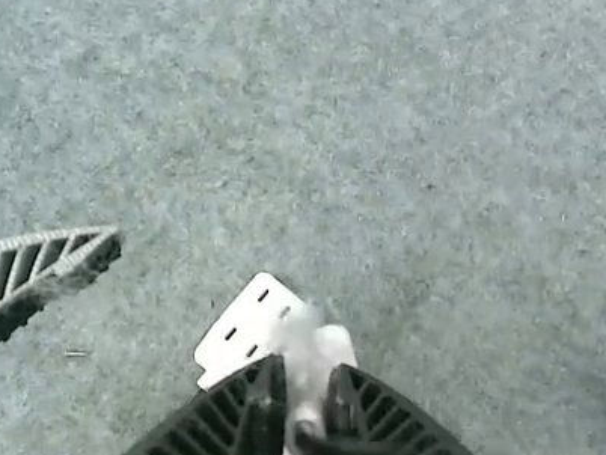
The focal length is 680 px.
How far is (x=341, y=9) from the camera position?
34.3cm

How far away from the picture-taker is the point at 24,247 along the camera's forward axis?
0.476 feet

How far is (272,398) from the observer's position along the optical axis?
0.12 m

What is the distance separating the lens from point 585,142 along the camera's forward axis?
0.32 m

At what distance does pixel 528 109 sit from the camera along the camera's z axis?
0.32 m

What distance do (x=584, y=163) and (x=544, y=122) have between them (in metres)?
0.03

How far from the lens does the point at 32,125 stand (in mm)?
343

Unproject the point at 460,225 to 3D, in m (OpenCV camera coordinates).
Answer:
(0.074, -0.001, 0.314)

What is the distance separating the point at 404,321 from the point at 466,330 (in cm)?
2.9

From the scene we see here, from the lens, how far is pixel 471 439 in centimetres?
29.4

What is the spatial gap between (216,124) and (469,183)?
0.408ft

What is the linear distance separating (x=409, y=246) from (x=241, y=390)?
196mm

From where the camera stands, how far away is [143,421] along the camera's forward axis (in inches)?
12.07

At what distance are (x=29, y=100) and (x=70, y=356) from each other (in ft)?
0.41

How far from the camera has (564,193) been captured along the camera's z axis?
31.3 centimetres

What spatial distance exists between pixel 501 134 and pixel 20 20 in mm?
242

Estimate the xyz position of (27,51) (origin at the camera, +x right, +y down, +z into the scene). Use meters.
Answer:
(-0.134, -0.085, 0.351)

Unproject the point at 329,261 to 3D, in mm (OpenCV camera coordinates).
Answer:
(12, 16, 317)
